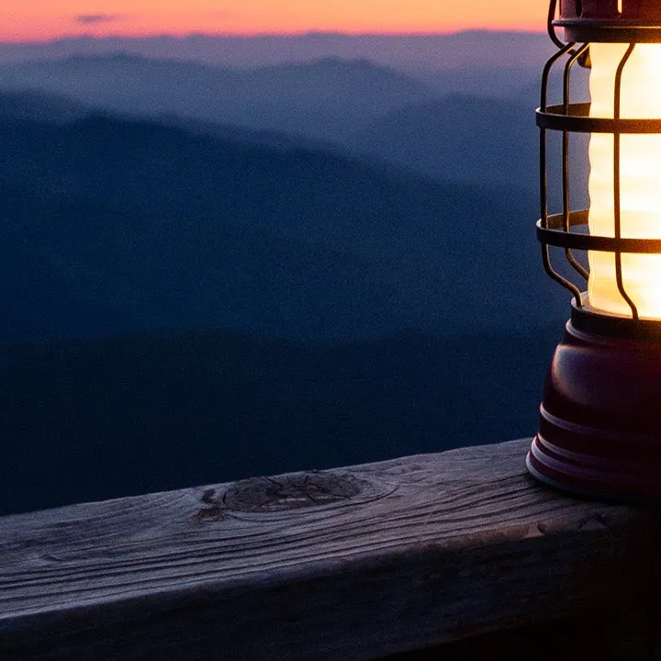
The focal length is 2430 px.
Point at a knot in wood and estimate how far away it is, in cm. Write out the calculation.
Position in the image: (289, 492)
Endpoints: (205, 499), (381, 488)
Apparent size = √((381 - 205)² + (499 - 488)²) = 176 px
Physical size ≈ 6.0 cm
Distance from the camera = focal length · physical size / apparent size = 2430 · 6.0 / 176 = 82.8 cm
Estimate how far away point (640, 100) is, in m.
0.880
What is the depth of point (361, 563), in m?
0.755
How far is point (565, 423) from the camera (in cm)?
84.9
